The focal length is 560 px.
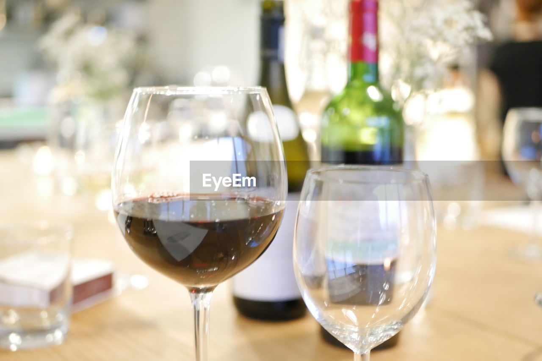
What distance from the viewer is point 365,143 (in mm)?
740

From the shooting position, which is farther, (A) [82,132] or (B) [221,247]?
(A) [82,132]

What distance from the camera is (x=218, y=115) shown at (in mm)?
460

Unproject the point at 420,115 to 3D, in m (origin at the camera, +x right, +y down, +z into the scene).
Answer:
(0.21, -0.09, 0.79)

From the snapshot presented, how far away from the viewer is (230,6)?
5.45 metres

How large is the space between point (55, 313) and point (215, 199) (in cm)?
31

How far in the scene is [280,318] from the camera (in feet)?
2.20

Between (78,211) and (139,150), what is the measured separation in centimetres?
86

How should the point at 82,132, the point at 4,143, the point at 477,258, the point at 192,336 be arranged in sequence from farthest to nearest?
the point at 4,143 > the point at 82,132 > the point at 477,258 > the point at 192,336

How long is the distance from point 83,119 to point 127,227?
100cm

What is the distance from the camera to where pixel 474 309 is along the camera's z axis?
0.72 m

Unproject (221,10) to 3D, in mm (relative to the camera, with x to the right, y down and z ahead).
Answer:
(-481, -1659, 5484)

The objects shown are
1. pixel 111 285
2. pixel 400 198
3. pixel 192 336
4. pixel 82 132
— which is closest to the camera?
pixel 400 198

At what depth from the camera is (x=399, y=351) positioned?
0.59m

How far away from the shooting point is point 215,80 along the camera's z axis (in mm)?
3848

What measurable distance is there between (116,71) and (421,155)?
3.69ft

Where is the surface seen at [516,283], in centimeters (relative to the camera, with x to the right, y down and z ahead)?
(36, 15, 82)

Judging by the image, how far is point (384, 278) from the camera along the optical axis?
0.41m

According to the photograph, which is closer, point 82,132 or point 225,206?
point 225,206

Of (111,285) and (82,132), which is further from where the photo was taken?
(82,132)

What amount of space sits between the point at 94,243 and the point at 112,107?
0.91 meters

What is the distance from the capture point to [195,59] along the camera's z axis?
5645 mm

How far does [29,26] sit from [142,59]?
7.74ft
